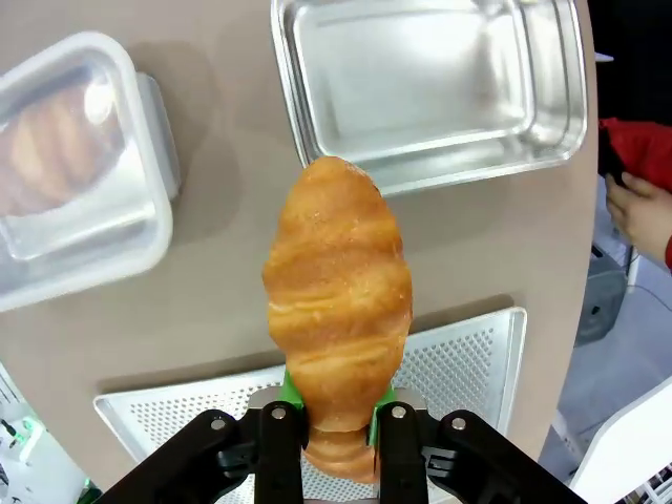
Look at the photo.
Q1. Report x, y, z in meters for the bread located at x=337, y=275, relative to the camera, with axes x right, y down, z forward.
A1. (0.000, 0.005, 0.106)

